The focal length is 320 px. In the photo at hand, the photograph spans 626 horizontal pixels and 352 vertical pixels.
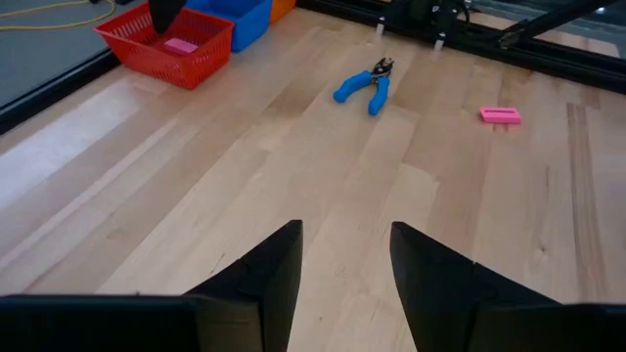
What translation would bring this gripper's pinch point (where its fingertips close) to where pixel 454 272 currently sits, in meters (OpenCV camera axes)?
(0.020, 0.001, -0.040)

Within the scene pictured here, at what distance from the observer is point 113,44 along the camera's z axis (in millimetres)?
421

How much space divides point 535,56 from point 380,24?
262mm

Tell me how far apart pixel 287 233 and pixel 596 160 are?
47.2cm

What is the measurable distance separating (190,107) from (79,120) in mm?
131

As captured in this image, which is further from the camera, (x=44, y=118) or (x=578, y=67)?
(x=578, y=67)

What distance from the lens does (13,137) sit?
0.361 m

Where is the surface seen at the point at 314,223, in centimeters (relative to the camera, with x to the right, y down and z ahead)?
(-0.2, 4.3, 31.4)

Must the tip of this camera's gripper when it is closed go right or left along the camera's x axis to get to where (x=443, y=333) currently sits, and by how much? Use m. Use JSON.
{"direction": "right", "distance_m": 0.018}

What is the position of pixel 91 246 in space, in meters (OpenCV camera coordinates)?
(-0.204, 0.061, 0.285)

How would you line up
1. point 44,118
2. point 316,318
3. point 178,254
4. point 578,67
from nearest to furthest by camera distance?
point 316,318
point 178,254
point 44,118
point 578,67

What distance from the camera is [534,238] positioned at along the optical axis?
31.8 cm

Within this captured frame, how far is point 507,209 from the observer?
338mm

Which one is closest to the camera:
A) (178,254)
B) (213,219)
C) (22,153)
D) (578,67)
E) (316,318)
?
(316,318)

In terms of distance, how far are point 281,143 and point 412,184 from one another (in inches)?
6.27

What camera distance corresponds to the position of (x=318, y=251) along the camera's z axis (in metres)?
0.295

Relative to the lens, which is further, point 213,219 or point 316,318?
point 213,219

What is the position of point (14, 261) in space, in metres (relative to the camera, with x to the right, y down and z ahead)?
(-0.262, 0.071, 0.272)

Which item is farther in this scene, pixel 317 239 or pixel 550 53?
pixel 550 53

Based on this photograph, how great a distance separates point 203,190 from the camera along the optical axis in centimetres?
33.1

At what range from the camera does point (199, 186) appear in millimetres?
334

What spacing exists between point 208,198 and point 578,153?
17.94 inches

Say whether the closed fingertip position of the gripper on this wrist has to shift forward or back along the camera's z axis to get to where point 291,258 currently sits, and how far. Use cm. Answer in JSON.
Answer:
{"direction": "back", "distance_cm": 2.8}

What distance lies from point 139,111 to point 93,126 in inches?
2.13

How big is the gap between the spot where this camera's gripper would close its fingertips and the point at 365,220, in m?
0.215

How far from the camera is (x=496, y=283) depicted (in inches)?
2.54

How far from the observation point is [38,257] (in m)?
0.275
